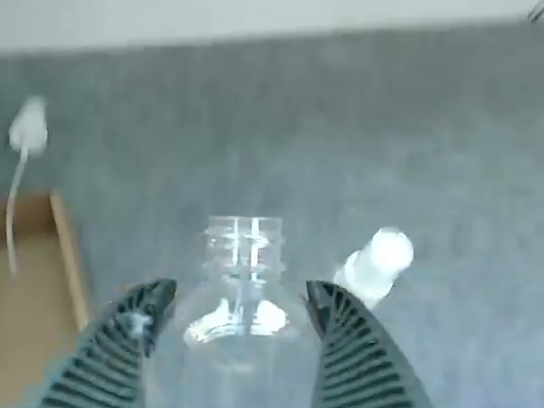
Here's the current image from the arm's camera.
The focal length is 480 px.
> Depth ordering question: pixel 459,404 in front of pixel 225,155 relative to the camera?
Yes
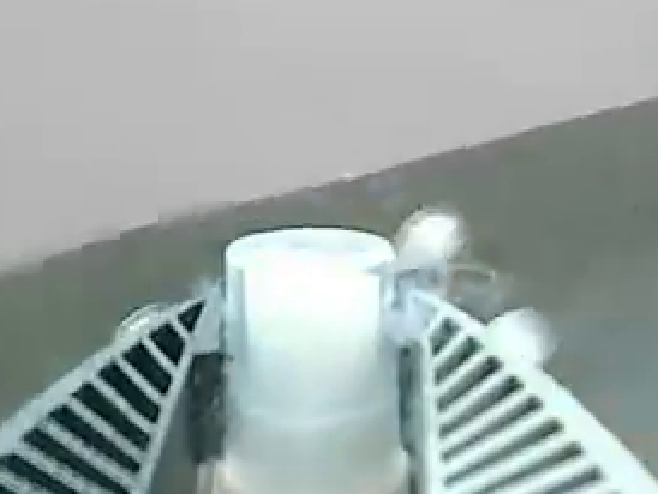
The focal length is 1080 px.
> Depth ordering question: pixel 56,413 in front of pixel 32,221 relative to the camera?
Yes
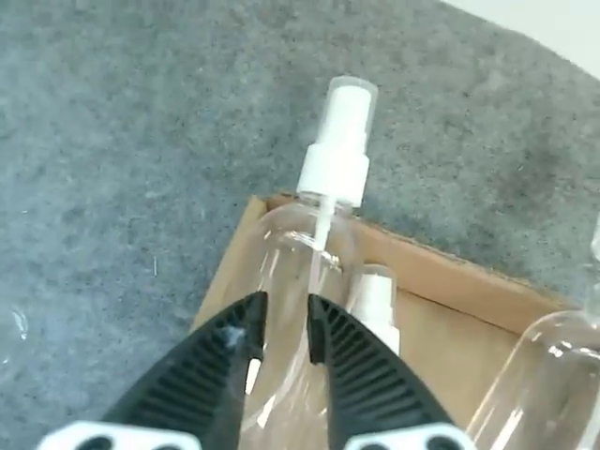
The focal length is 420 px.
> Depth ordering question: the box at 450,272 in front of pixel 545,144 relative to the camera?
Yes
